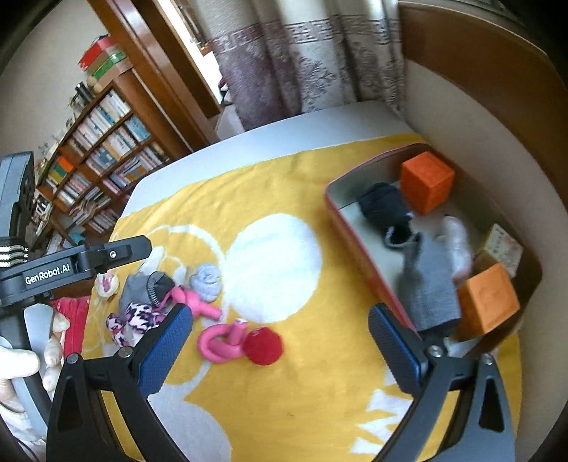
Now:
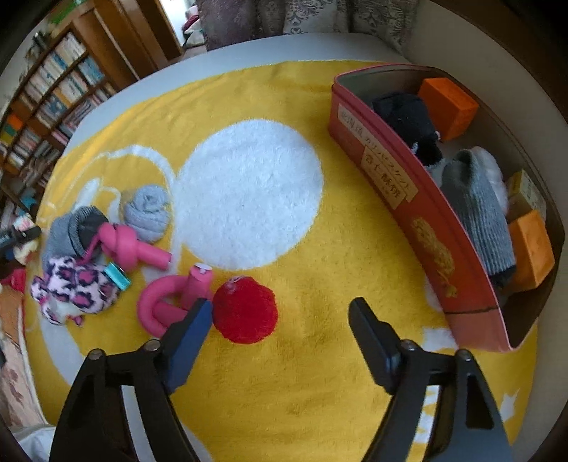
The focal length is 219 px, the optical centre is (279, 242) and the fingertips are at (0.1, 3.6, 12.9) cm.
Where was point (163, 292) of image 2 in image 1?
[215, 334]
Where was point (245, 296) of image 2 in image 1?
[263, 337]
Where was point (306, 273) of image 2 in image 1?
[305, 326]
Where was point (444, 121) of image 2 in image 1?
[421, 198]
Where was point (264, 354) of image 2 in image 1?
[275, 375]
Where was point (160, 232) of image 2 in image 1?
[215, 296]
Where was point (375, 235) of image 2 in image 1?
[353, 300]
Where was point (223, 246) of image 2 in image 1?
[255, 307]
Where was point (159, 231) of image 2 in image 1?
[214, 295]
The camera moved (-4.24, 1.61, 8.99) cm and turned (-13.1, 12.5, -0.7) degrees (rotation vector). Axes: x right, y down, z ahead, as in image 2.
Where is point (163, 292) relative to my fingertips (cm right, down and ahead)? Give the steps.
Same point in image 1: (215, 334)
Lens distortion: too large to triangulate
Estimated depth ≈ 13.7 cm
Right of the camera ≈ -8.2 cm
Down from the camera ≈ 3.5 cm
Offset = (right, down, depth) − fingertips = (-8.2, 3.5, 13.7) − (0.1, 3.6, 12.9) = (-8.3, -0.1, 0.8) cm
Between the fingers? no
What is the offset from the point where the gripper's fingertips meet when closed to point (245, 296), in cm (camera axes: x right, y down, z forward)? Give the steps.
Same point in image 1: (263, 337)
Lens distortion: small
Corrected for the turn = (263, 337) rotated by (13.1, -12.5, 0.7) degrees = (215, 284)
Disparity in x = 215 − 245 = -30 px
Pixels from centre = 215 − 279 = -64 px
Depth = (focal length × move right − pixels from centre × move ahead) ÷ disparity = (219 × (-4.24) − (-64) × 8.99) ÷ (-30) = (-928.56 − (-575.36)) ÷ (-30) = -353.2 ÷ (-30) = 11.8 cm
Right of the camera = (x − centre x) × depth ÷ focal length = (245 − 279) × 11.8 ÷ 219 = -1.8 cm
Down from the camera = (y − centre y) × depth ÷ focal length = (296 − 242) × 11.8 ÷ 219 = 2.9 cm
Offset = (right, down, depth) − fingertips = (-1.8, 2.9, 11.8) − (0.1, 3.6, 12.9) = (-1.9, -0.7, -1.1) cm
Between the fingers? yes
